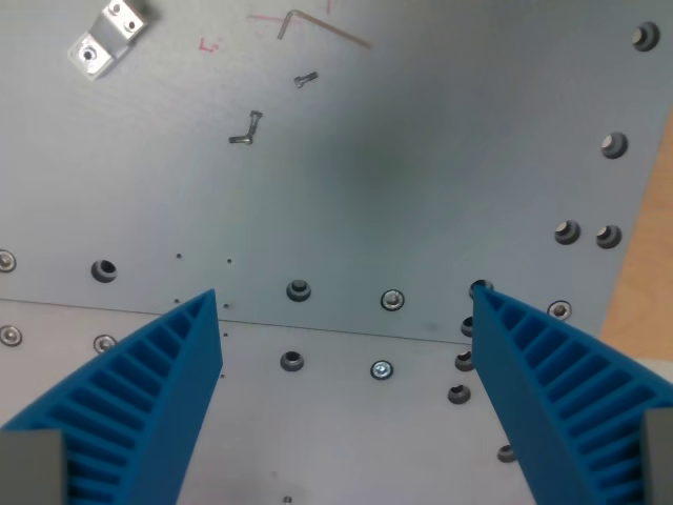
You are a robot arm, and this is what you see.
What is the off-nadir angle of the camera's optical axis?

Around 21 deg

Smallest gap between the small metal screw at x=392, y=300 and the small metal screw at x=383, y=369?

Around 4.3 cm

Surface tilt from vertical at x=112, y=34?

Around 76 deg

